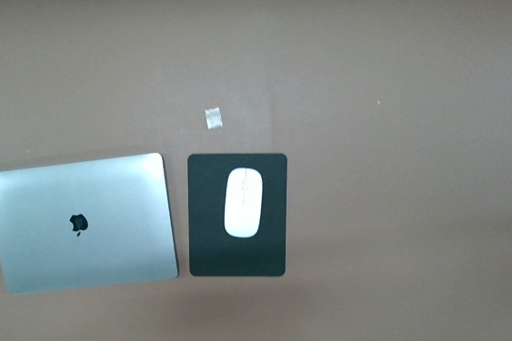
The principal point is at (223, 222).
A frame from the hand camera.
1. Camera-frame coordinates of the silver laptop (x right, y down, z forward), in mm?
[-242, 5, 594]
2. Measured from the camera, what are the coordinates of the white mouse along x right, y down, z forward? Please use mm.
[34, -51, 583]
